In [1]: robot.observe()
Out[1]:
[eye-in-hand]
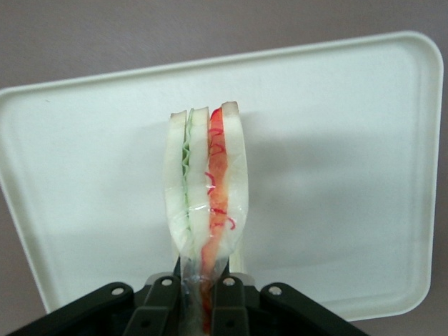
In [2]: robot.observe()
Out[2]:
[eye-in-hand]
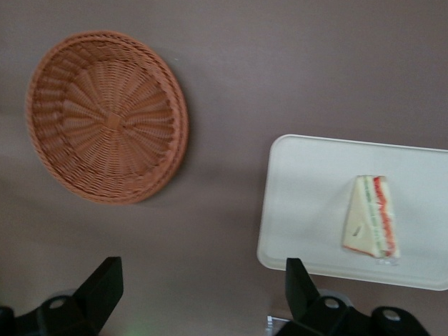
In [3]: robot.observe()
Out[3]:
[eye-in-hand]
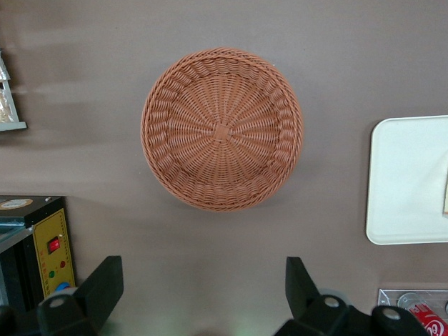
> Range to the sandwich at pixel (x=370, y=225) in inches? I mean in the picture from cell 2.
17.2
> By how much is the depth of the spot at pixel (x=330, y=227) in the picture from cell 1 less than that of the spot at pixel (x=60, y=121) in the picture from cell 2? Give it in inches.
10.3
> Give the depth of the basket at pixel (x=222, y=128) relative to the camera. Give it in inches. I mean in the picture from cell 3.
21.3
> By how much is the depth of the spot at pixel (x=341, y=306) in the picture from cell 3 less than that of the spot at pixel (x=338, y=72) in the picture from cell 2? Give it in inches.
14.5
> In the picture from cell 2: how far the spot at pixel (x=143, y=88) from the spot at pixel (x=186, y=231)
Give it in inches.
11.3
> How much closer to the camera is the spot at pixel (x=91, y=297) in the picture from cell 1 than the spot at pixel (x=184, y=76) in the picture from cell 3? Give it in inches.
15.5
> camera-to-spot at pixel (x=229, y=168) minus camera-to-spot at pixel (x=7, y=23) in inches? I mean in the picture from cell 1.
-2.6
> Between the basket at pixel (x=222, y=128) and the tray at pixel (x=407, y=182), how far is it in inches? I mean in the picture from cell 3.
15.5
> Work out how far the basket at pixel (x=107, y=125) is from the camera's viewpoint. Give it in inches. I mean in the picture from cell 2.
20.5
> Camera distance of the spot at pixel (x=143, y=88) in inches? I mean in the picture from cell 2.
19.6
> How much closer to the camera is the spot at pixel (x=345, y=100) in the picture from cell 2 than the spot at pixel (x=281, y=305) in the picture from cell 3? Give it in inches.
6.3
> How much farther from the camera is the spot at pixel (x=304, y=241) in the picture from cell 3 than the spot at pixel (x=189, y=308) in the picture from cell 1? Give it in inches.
18.6
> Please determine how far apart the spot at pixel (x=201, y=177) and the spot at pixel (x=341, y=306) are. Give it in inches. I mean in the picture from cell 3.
18.5
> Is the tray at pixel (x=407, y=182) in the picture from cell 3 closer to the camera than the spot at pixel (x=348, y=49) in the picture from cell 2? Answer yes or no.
No
